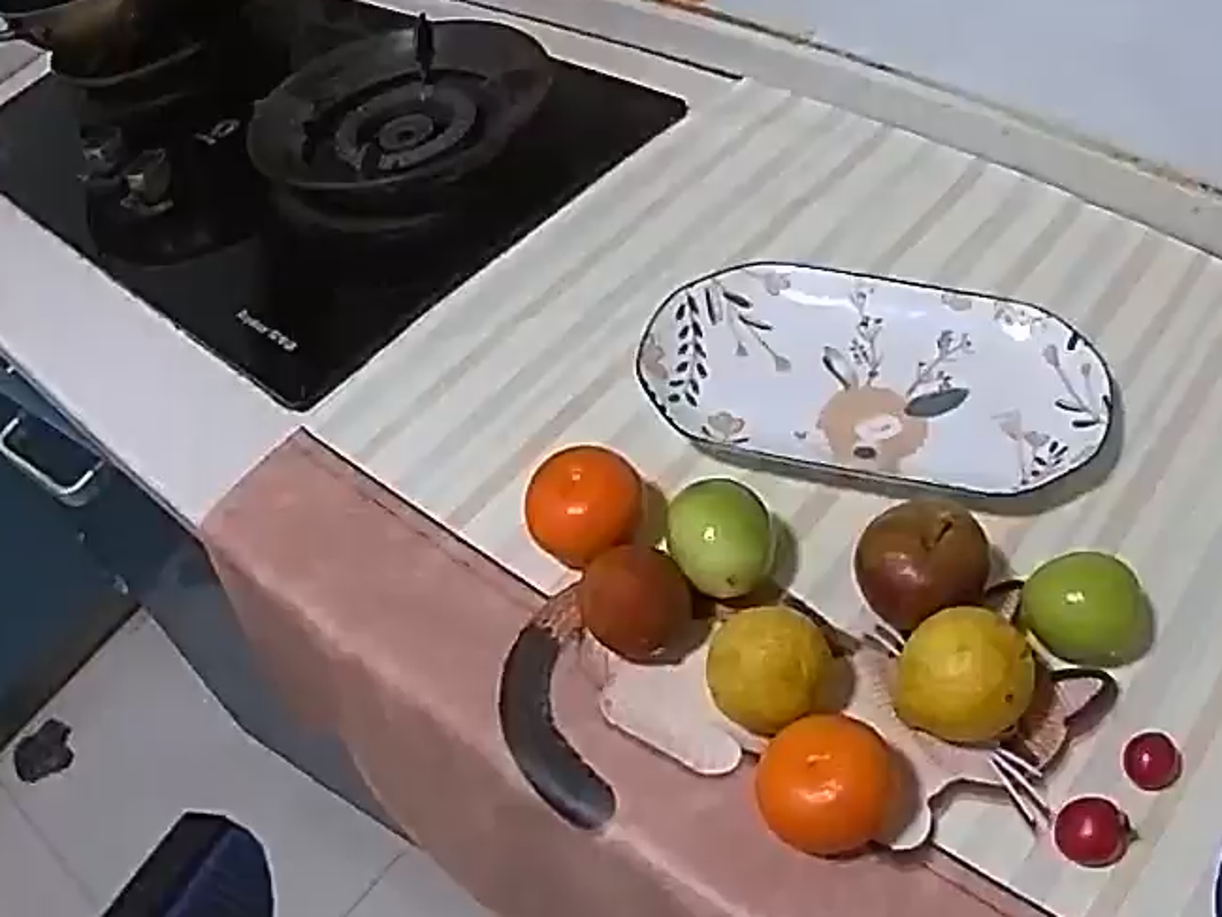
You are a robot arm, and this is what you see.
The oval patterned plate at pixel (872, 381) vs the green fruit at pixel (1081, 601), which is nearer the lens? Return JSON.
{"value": "green fruit"}

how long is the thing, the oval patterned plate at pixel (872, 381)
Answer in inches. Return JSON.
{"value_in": 11.0}

